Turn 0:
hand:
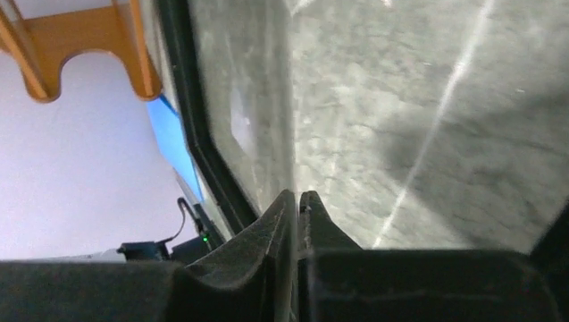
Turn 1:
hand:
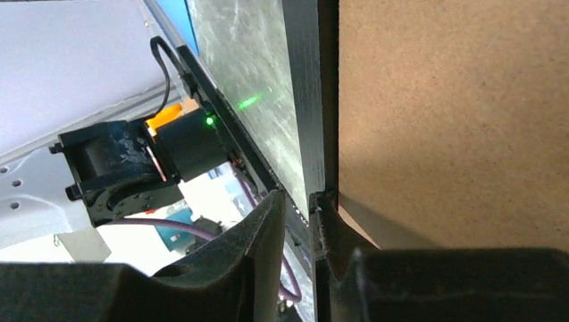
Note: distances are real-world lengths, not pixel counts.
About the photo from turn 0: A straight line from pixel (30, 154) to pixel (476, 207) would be 78.0 cm long.
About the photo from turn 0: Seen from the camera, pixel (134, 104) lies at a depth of 76.4 cm.
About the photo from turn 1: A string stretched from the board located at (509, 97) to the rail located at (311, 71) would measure 6.6 cm.
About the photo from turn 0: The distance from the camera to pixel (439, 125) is 11.4 cm.
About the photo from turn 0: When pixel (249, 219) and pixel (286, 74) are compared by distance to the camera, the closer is pixel (286, 74).
